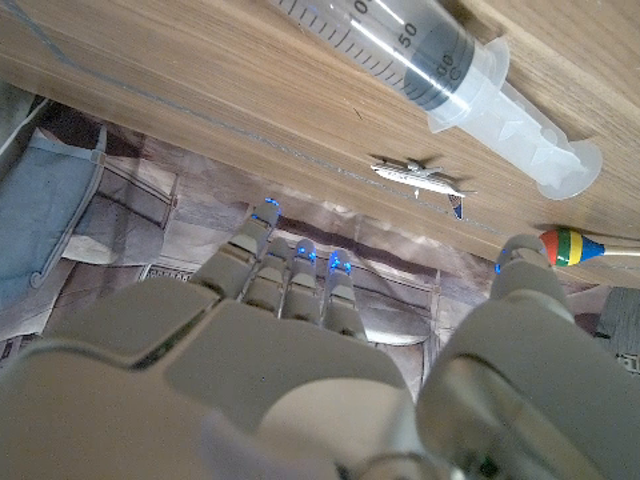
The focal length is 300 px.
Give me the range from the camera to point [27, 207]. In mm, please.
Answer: 609 mm
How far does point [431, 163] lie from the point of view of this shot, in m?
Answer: 0.391 m
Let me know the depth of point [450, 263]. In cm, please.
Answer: 89.5 cm
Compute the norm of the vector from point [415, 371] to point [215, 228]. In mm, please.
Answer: 631 mm
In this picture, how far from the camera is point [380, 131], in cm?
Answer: 35.6 cm
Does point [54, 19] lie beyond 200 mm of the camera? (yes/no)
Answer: yes
